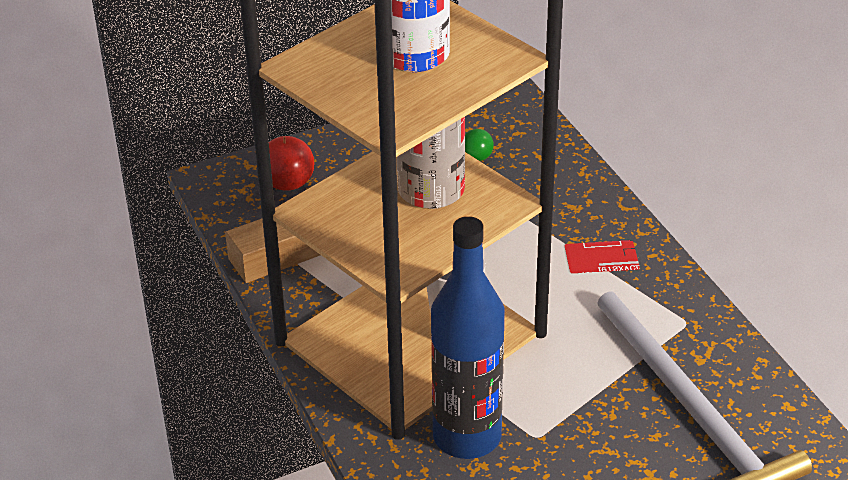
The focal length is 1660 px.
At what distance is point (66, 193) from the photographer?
3.627 meters

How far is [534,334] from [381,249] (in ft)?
0.875

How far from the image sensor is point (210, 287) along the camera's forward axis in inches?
104.34

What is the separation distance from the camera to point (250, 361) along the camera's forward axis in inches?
109.94

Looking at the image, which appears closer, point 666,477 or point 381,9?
point 381,9

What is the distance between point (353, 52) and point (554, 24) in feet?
0.686

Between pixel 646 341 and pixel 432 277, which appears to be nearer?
pixel 432 277

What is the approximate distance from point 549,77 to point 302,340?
457mm

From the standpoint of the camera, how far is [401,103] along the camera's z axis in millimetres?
1630

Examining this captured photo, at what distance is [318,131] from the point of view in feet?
7.356

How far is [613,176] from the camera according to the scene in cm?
216.1

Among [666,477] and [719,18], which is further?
[719,18]

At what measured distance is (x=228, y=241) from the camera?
2019mm

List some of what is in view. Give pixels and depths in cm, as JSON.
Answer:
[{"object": "ball", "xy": [478, 144], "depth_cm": 215.9}]

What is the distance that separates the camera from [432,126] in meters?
1.601

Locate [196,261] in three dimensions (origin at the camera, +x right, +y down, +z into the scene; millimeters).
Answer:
(-358, 34, 2604)

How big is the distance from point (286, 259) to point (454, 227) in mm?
444

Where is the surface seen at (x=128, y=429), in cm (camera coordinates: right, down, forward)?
(-55.3, 35.5, 310.1)
